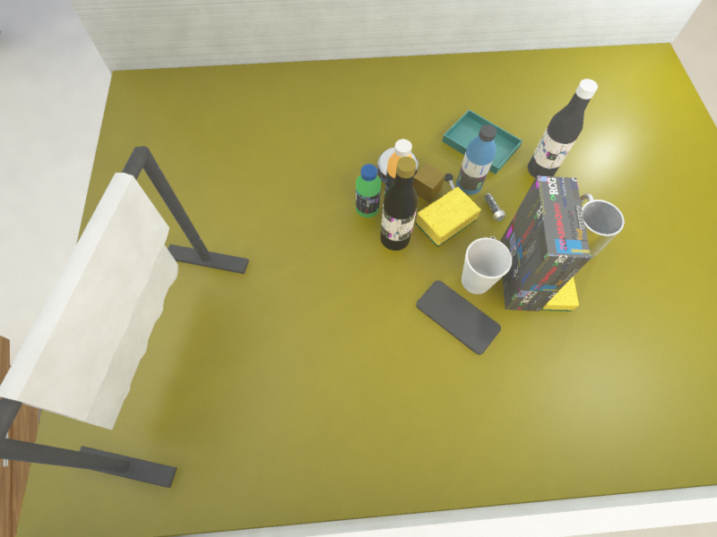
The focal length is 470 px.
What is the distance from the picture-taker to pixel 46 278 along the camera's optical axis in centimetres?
182.0

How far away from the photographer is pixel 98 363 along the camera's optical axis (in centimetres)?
59.8

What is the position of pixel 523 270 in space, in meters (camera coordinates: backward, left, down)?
(-0.787, -0.276, 0.004)

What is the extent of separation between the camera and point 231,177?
100.9cm

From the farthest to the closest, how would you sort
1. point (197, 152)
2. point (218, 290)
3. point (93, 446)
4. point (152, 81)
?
point (152, 81) → point (197, 152) → point (218, 290) → point (93, 446)

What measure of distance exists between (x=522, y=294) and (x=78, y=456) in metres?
0.704

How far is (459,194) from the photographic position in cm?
94.5

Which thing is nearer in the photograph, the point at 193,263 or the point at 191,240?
the point at 191,240

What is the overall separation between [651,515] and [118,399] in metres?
0.705

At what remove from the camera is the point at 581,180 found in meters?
1.014

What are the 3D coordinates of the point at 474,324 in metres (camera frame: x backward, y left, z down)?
(-0.857, -0.211, 0.102)

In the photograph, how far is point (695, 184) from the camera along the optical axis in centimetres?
101.1

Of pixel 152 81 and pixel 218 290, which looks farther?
pixel 152 81

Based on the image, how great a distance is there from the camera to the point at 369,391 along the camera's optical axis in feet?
2.659

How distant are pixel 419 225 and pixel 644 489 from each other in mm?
583

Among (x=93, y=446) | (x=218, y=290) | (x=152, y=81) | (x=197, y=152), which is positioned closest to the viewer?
(x=93, y=446)

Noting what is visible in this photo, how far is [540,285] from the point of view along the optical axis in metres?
0.778

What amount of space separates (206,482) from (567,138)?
0.881m

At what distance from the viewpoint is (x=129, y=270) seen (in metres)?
0.631

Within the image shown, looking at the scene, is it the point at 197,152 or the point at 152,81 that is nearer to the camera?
the point at 197,152

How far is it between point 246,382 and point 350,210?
0.397 meters

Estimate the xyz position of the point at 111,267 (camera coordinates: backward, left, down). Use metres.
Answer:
(-0.593, 0.311, -0.002)

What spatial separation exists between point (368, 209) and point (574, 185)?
1.234 ft
